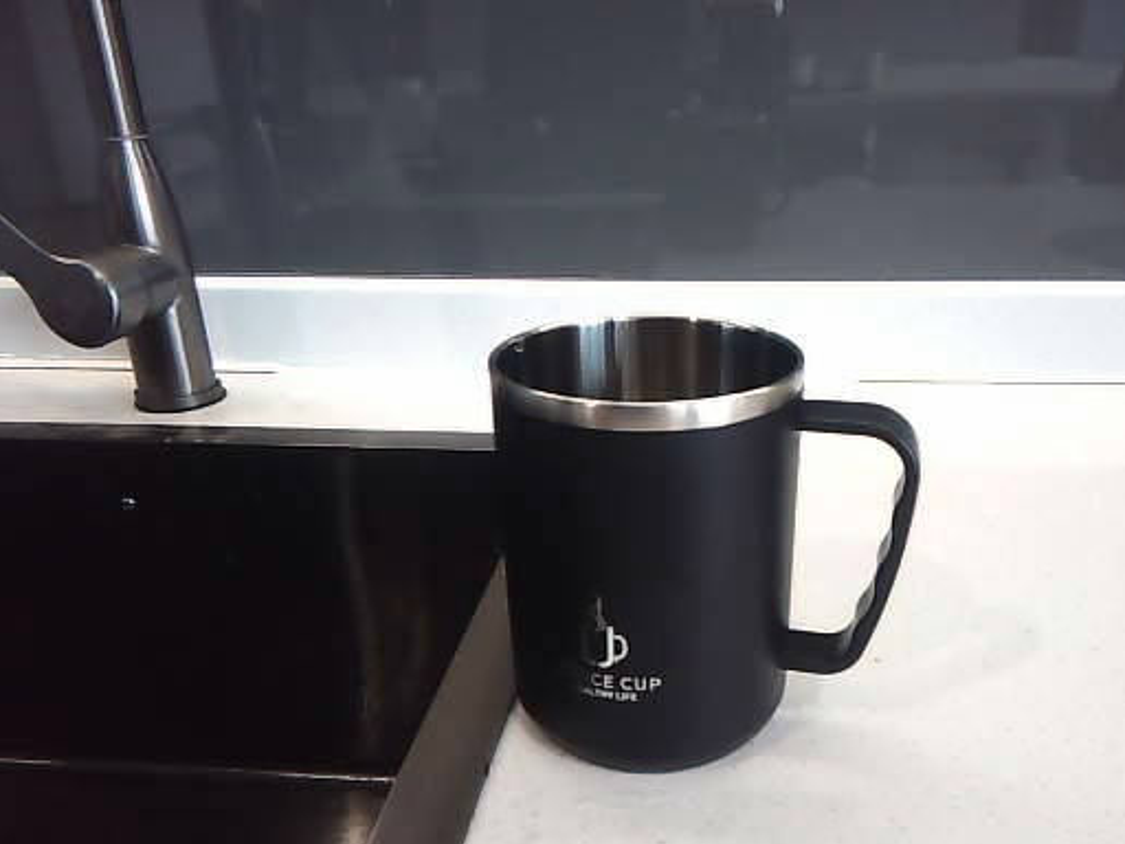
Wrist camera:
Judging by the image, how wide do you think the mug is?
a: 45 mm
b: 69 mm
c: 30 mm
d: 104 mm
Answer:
d
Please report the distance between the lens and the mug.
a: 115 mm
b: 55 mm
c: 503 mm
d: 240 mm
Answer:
d
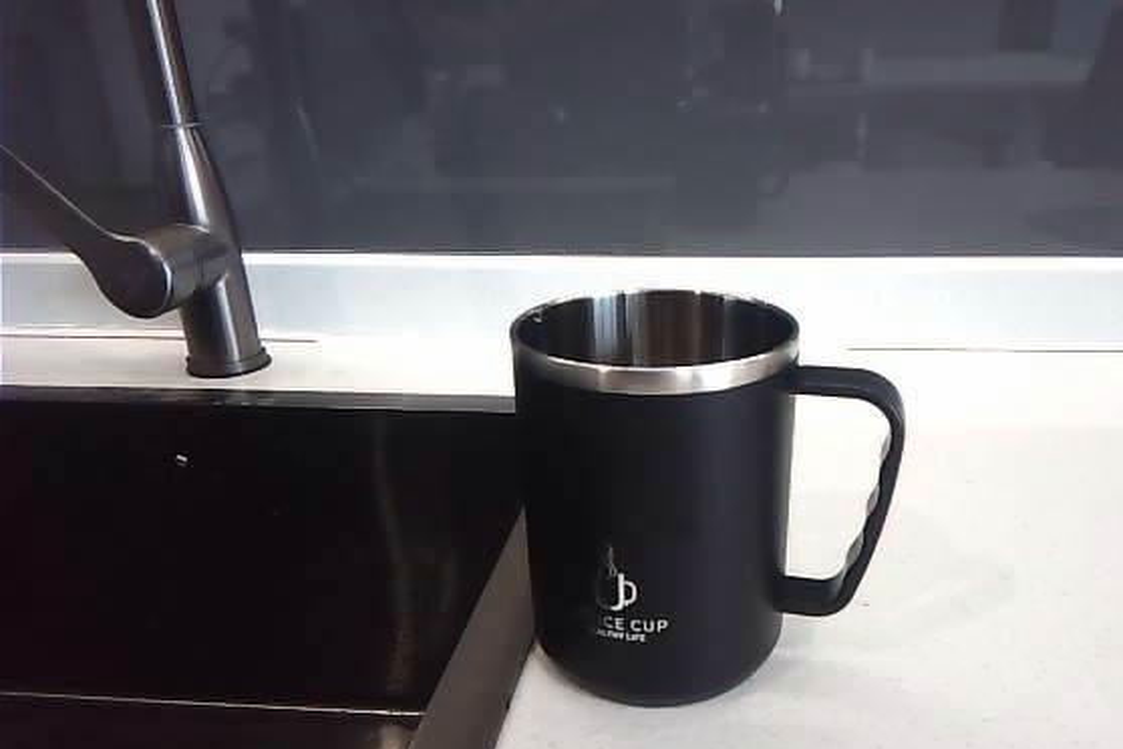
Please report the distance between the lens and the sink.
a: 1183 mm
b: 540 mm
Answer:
b
